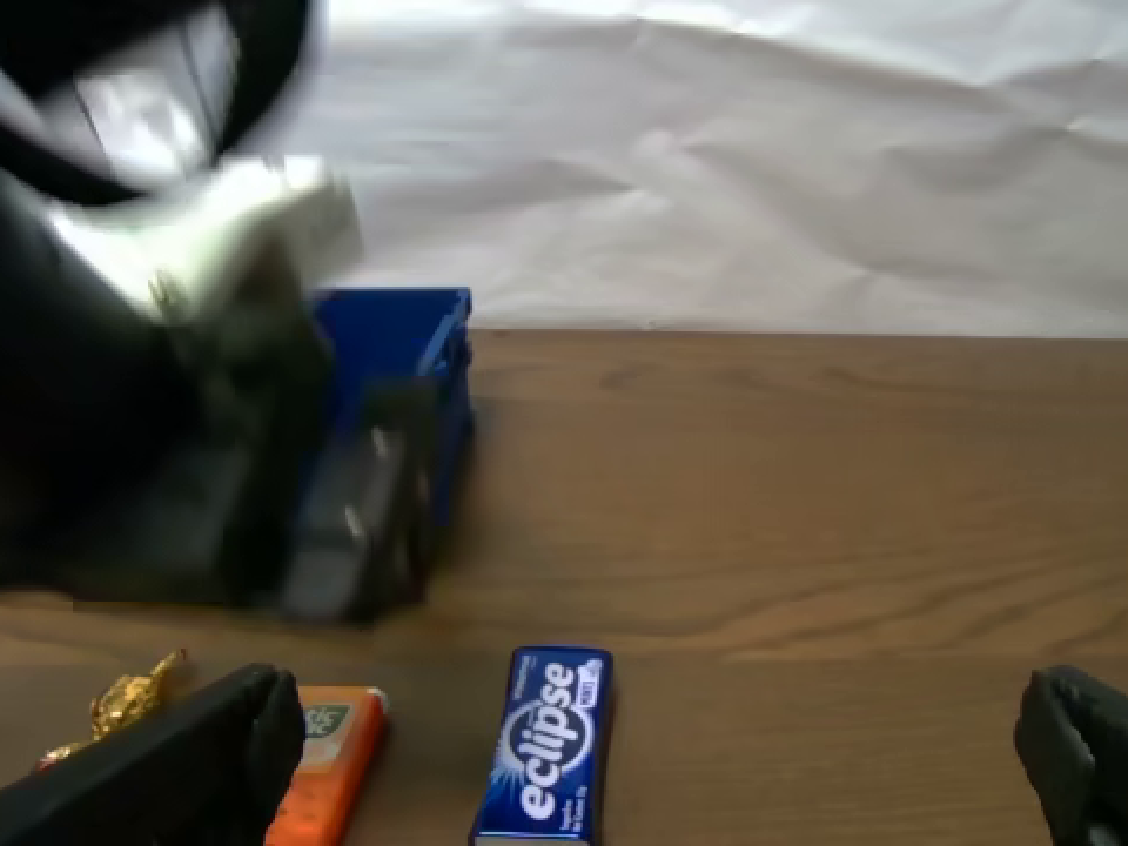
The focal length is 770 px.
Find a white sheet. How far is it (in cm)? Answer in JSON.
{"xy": [861, 163], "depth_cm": 56.2}
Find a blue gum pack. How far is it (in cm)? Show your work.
Position in the image: (546, 741)
Opposite edges: (498, 742), (605, 754)
Apparent size = √((605 − 498)² + (754 − 742)²) = 108 px
Real size ≈ 3.7 cm
Depth = focal length × real size ÷ apparent size = 770 × 3.7 ÷ 108 = 26.4 cm
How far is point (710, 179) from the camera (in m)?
0.56
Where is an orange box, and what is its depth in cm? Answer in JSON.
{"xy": [327, 741], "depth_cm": 26.6}
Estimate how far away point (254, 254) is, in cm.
19.8
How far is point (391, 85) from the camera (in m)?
0.52
